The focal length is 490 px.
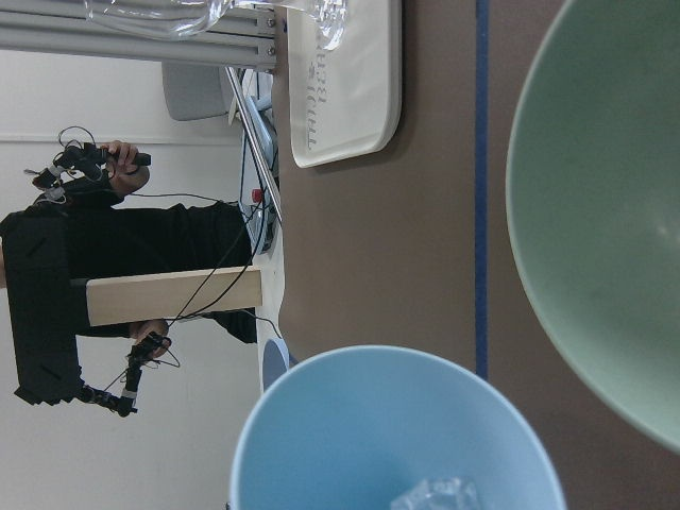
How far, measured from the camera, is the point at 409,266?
348mm

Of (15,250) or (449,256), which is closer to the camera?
(449,256)

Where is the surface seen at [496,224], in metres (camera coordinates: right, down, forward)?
(0.082, -0.017, 0.261)

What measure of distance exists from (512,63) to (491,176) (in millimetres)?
56

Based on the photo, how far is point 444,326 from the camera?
314mm

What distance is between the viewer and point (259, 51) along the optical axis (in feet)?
1.927

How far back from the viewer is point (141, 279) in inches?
45.37

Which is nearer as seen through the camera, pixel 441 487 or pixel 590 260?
pixel 590 260

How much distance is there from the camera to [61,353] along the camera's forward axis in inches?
43.32

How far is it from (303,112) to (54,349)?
35.44 inches

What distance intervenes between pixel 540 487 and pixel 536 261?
0.072 metres

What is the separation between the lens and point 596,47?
155 millimetres

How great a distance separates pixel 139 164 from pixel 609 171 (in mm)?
1347

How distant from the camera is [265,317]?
1209mm

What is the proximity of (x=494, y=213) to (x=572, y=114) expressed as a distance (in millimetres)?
101

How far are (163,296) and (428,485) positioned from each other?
3.529 ft

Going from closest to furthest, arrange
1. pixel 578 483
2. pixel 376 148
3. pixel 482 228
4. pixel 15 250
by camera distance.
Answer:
pixel 578 483, pixel 482 228, pixel 376 148, pixel 15 250

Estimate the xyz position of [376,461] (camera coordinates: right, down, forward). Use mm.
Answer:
(15, 82, 200)

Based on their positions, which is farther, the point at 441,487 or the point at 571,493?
the point at 571,493

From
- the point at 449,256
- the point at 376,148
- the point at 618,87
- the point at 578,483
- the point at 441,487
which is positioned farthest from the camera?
the point at 376,148

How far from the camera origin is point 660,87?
16.4 cm

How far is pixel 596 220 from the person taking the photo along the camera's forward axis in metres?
0.170

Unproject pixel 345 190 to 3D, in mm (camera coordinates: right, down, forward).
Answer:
(5, -60, 441)
